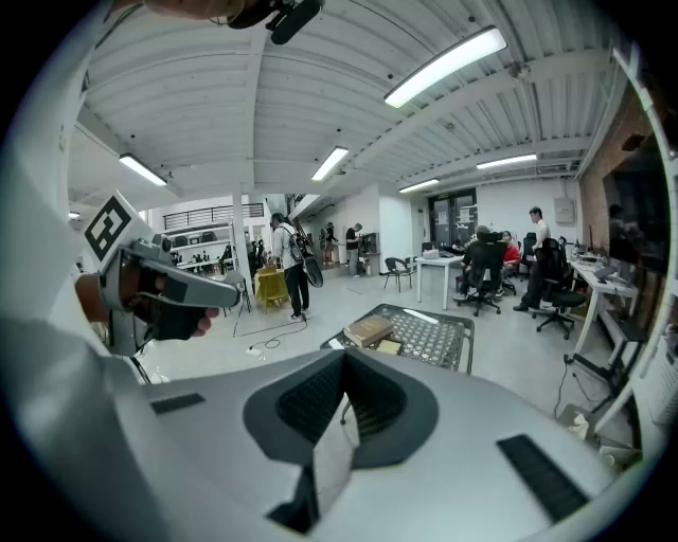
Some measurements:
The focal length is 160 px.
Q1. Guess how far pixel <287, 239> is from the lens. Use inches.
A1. 88.0 inches

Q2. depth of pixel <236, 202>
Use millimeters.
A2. 3369 millimeters

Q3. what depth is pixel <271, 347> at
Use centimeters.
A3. 168.0 centimeters

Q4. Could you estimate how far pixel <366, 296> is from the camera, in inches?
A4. 123.1 inches

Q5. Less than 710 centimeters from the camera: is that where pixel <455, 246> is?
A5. Yes

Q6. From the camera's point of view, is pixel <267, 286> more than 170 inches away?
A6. No

